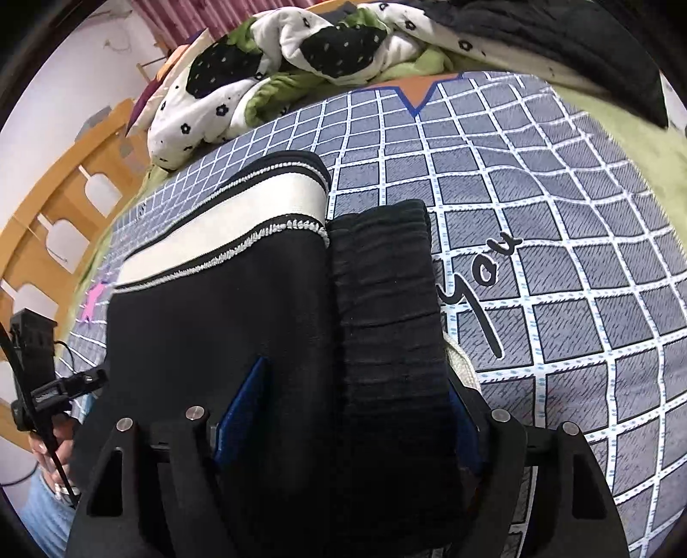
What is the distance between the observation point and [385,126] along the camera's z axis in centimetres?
26.0

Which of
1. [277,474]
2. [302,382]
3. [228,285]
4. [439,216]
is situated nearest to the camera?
[277,474]

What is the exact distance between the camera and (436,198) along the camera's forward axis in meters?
0.18

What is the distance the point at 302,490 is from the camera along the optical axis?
76 mm

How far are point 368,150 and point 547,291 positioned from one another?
20.9cm

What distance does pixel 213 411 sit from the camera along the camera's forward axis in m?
0.07

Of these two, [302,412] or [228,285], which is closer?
[302,412]

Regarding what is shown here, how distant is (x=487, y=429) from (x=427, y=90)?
14.25 inches

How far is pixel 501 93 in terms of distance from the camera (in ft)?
0.67

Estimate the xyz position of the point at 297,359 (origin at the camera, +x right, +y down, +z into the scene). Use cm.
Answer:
(-2.1, 2.7, 10.4)

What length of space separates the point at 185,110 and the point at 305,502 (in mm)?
633

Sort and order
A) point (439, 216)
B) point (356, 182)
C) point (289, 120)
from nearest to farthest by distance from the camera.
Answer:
point (439, 216)
point (356, 182)
point (289, 120)

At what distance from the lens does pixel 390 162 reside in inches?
8.56

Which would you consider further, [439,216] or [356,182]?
[356,182]

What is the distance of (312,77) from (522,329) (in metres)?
0.54

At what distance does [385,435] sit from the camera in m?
0.09

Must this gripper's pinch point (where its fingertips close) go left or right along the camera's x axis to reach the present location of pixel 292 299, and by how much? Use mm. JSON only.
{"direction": "left", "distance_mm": 26}

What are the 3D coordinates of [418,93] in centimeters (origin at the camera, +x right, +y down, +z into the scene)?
(9.0, -25.6, 26.2)

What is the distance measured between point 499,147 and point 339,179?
0.507 feet

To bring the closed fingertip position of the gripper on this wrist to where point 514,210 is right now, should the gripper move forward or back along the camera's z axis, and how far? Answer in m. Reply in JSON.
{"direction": "forward", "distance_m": 0.020}

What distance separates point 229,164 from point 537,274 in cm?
43.1

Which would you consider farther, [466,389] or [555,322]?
[555,322]

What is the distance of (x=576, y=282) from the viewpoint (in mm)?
109

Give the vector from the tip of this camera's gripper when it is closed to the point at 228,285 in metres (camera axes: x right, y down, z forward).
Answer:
(-0.065, -0.040, 0.002)

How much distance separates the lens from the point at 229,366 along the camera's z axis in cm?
11.2

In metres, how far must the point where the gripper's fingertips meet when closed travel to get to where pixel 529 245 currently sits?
0.13

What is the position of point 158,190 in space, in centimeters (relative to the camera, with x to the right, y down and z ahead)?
(-43.1, -23.2, 45.4)
